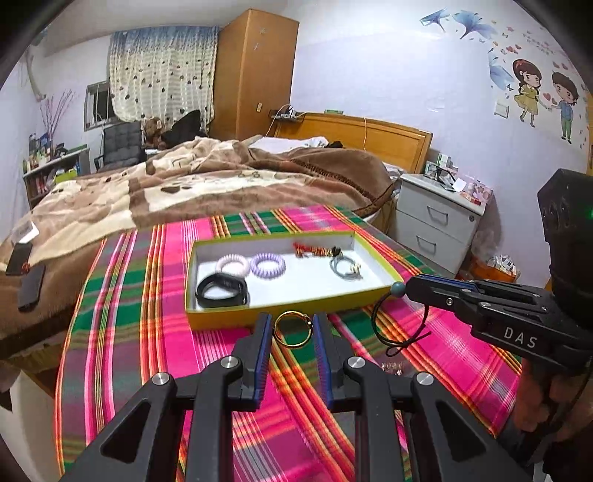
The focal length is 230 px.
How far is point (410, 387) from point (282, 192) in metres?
0.815

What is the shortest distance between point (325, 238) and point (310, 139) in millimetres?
1512

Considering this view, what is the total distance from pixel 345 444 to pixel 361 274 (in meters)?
0.256

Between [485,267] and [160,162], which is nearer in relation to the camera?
[485,267]

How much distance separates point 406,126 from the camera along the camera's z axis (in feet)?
3.612

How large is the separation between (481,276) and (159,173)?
5.562 ft

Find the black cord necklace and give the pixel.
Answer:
(393, 326)

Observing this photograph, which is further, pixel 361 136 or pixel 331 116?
pixel 331 116

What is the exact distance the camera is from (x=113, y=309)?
0.226 metres

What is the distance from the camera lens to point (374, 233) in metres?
0.496

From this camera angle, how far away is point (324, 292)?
308 mm

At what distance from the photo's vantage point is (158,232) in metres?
0.401

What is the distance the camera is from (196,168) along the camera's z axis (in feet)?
3.305

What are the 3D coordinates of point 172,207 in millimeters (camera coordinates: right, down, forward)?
(-392, -168, 647)

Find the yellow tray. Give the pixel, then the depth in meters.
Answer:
(235, 317), 0.232 meters

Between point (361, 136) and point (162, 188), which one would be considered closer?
point (162, 188)

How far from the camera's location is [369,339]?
247mm

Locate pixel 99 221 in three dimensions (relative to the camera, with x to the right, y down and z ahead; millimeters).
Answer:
(-611, -117, 514)

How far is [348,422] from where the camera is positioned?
0.529 feet
